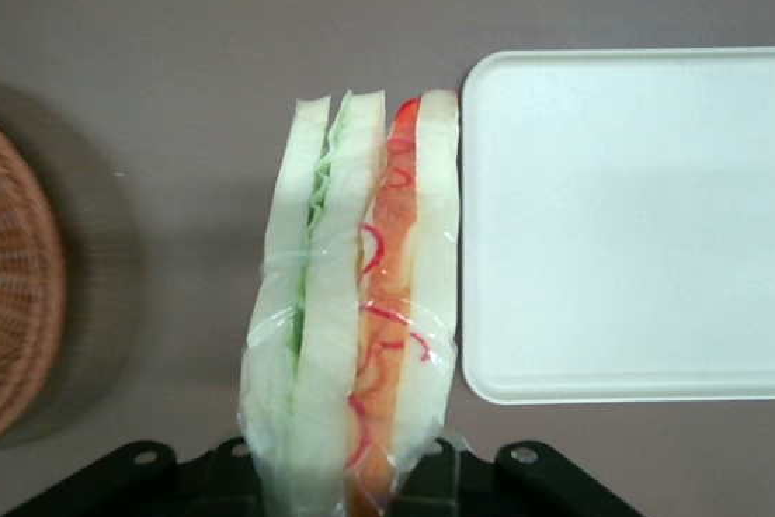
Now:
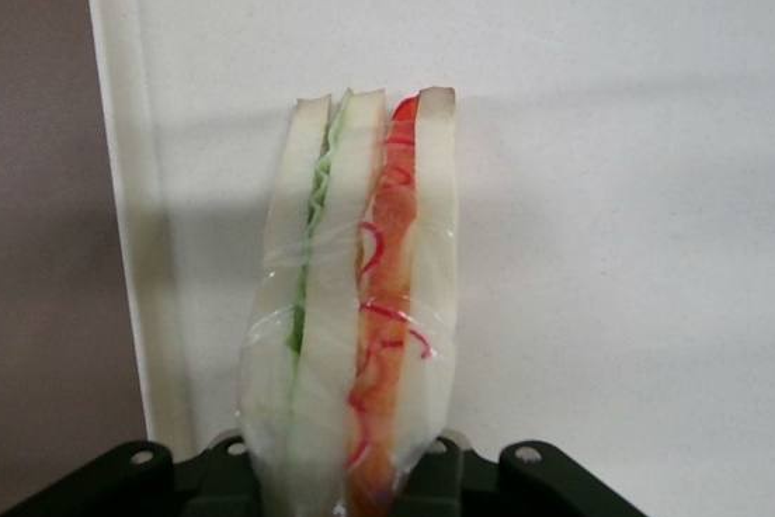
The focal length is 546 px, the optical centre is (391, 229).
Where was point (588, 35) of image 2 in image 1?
[675, 136]
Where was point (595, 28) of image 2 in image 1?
[679, 133]
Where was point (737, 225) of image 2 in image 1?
[737, 225]
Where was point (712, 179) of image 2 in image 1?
[726, 203]
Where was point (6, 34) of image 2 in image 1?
hidden
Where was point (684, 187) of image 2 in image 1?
[714, 206]
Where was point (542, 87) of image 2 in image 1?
[653, 158]
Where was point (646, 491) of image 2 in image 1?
[688, 349]
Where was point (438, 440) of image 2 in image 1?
on the gripper
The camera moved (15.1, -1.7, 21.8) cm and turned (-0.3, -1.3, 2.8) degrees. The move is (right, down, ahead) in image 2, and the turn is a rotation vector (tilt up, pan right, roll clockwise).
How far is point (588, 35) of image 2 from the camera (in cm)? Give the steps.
Match in image 1: (675, 136)
Lens distortion: small
With the camera's turn undone = (675, 136) rotated by (0.3, 1.3, -2.8) degrees = (686, 118)
Shift in x = 686 - 588 = 98 px
Pixels from centre = 686 - 391 = 295 px
Depth = (focal length · move right - pixels from centre · move ahead) / shift = (546 · 15.1 - 295 · 21.8) / 98 = (8244.6 - 6431) / 98 = 1813.6 / 98 = 18.5 cm
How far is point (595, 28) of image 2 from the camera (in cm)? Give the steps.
Match in image 1: (679, 133)
Lens distortion: small
With the camera's turn undone = (679, 133) rotated by (0.3, 1.3, -2.8) degrees = (690, 114)
Shift in x = 690 - 595 = 95 px
Pixels from centre = 690 - 391 = 299 px
Depth = (focal length · move right - pixels from centre · move ahead) / shift = (546 · 15.1 - 299 · 21.8) / 95 = (8244.6 - 6518.2) / 95 = 1726.4 / 95 = 18.2 cm
